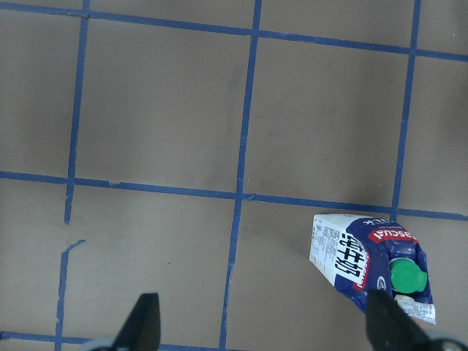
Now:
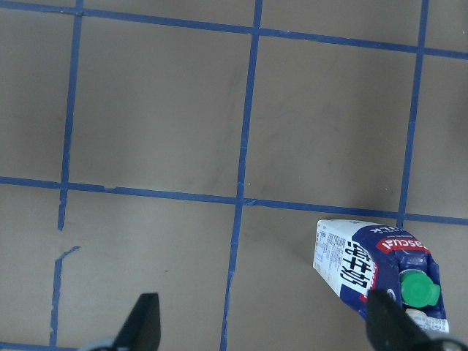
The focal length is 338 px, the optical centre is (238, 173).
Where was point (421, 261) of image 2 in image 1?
[410, 250]
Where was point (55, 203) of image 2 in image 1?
[62, 198]
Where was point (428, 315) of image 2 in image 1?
[415, 300]
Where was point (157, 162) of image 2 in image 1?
[160, 159]
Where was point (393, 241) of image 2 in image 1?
[383, 232]
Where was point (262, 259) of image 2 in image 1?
[261, 252]
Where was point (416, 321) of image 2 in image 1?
[405, 307]
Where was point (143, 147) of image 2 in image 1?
[147, 144]
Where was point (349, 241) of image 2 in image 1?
[344, 233]
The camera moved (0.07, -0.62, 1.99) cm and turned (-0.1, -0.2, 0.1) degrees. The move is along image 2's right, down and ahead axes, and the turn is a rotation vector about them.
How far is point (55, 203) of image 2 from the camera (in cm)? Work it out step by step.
In image 1: (62, 198)
Lens distortion: small
Without the rotation = (62, 198) rotated by (0.1, 0.2, -0.1) degrees = (64, 198)
Disparity in x = 64 - 55 = 9 px, too small to triangulate
Estimated depth ≈ 47.0 cm
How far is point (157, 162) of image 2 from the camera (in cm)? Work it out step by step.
In image 1: (160, 159)
Lens distortion: small
Without the rotation = (160, 159) rotated by (0.1, 0.2, -0.1) degrees = (161, 159)
Disparity in x = 161 - 157 = 4 px, too small to triangulate
Estimated depth ≈ 47.2 cm
